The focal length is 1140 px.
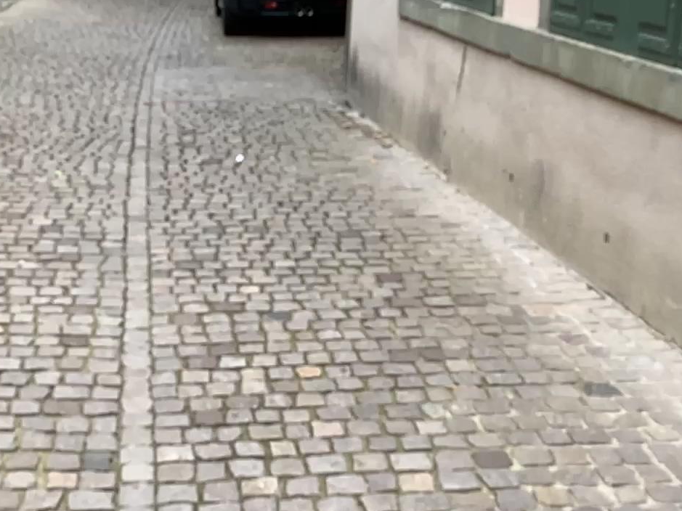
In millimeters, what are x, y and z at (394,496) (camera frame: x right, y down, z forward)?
(129, 596, 2858)

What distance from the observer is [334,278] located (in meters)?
4.46

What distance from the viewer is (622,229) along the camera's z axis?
4.14m

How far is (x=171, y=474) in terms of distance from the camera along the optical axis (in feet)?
9.66

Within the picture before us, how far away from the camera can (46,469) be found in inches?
115

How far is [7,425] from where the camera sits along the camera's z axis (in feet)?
10.3

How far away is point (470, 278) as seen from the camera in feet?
14.8

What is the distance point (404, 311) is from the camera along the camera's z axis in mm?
4121

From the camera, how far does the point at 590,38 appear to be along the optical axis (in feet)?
14.3

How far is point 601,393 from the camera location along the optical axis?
11.4 feet

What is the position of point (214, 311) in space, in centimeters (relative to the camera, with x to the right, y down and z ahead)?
(-45, 20, 407)

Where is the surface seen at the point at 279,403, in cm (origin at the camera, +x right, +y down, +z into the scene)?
(-18, 44, 335)
